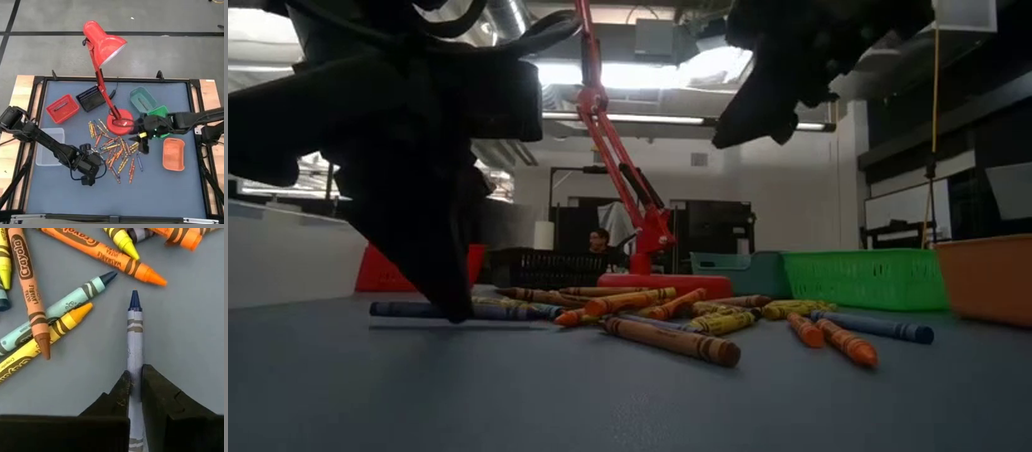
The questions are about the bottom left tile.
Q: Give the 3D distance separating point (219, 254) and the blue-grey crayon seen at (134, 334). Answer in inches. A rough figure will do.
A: 3 inches
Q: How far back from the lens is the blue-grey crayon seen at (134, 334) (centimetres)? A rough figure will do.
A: 10 centimetres
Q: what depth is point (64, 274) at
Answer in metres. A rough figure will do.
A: 0.12 metres
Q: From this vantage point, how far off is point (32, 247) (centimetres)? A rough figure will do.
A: 12 centimetres
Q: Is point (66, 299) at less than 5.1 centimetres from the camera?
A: no
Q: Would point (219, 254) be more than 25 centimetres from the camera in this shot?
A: no
